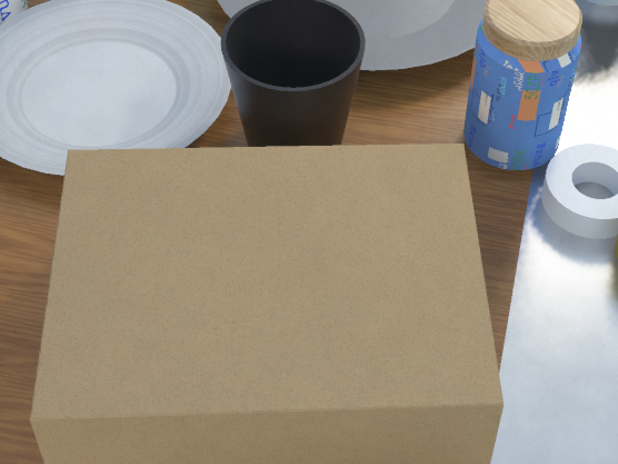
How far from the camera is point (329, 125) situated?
74.6 centimetres

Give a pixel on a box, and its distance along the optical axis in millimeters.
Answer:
[267,319], 611 millimeters

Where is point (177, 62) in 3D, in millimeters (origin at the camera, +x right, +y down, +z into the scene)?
(-91, -117, 840)

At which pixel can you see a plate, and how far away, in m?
(93,79), 0.833 m

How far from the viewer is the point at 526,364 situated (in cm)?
68.8

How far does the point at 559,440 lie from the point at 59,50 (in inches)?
17.26

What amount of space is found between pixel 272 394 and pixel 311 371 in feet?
0.075

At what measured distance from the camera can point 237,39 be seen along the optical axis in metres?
0.754

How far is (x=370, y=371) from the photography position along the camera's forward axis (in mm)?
591

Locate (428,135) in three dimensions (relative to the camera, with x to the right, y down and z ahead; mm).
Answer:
(80, -65, 805)

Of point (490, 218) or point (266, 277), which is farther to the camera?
point (490, 218)

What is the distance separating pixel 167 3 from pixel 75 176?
232mm

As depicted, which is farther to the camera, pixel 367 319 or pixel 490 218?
pixel 490 218

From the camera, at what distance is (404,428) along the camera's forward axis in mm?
593

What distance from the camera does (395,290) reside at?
0.623 m

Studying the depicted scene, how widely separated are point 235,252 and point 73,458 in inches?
5.20

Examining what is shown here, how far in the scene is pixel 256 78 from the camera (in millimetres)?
786

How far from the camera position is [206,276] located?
2.064 ft

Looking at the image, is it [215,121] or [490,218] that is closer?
[490,218]
